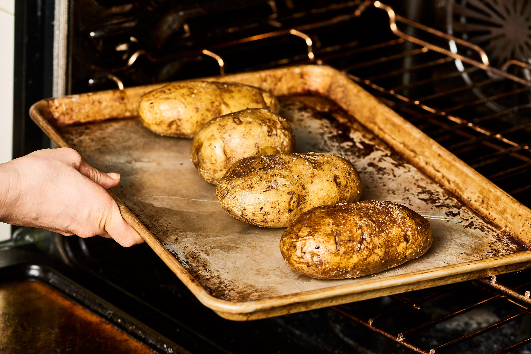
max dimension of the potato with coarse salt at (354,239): 12.5 centimeters
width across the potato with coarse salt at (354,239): 6.0 centimeters
